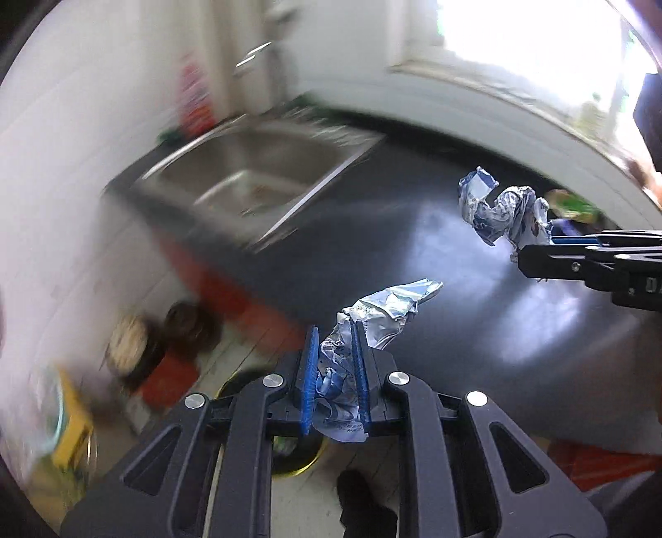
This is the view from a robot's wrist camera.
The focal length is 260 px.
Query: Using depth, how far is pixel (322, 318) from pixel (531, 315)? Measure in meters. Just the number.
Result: 0.267
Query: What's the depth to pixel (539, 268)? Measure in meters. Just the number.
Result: 0.104
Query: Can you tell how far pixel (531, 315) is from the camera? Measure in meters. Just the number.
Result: 0.250
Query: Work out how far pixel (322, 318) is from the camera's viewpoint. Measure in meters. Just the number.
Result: 0.263
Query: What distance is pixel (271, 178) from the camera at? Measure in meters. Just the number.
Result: 0.704
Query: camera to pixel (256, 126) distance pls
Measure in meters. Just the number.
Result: 0.613
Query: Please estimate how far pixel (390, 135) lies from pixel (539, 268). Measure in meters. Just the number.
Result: 0.541
